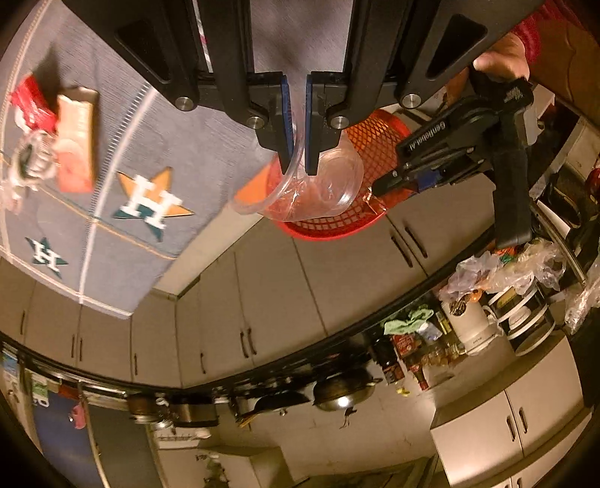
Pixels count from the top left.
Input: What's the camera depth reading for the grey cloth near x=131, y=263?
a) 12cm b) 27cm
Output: b
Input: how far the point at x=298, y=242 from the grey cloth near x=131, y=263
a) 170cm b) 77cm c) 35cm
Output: b
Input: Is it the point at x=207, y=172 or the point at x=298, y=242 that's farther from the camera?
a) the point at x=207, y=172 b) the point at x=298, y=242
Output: b
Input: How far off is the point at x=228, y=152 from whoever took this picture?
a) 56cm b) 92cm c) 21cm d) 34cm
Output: c
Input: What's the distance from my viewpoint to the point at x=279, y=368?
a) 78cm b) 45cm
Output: a
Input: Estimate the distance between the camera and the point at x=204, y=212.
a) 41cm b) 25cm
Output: b
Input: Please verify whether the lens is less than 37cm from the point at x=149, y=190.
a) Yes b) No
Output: a
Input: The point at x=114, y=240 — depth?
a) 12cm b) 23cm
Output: b
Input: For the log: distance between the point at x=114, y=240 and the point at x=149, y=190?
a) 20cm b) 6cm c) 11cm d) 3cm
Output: c
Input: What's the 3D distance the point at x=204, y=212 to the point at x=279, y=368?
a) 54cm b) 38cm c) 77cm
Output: c
